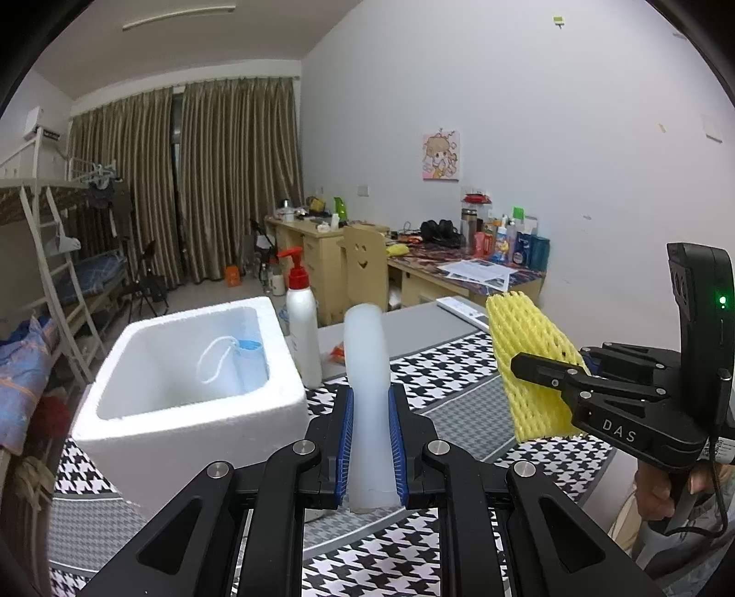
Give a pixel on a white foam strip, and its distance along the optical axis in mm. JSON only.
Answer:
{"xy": [365, 367], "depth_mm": 131}

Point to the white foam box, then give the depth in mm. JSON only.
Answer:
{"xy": [183, 367], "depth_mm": 258}

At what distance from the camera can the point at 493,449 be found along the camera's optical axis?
294mm

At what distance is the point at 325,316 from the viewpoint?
203.4 cm

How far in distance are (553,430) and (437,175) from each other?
1.66 metres

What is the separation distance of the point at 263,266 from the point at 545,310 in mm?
2753

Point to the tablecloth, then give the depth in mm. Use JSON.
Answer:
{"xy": [441, 395], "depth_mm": 391}

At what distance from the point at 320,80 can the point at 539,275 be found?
10.523 ft

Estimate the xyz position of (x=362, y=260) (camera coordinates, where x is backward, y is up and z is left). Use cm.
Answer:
(-128.1, 27.3, 3.6)

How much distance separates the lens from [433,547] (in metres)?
0.19

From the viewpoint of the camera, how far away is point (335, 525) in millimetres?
214

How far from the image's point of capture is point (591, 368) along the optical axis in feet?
0.49

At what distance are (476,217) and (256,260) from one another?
8.990ft

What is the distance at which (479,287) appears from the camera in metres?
0.83

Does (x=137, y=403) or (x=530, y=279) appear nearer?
(x=137, y=403)

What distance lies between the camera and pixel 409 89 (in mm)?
1417

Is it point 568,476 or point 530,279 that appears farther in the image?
point 530,279

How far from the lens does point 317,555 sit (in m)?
0.18

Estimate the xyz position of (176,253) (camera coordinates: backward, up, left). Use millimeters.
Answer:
(-2945, 847, 2489)

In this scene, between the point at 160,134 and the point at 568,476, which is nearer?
the point at 568,476
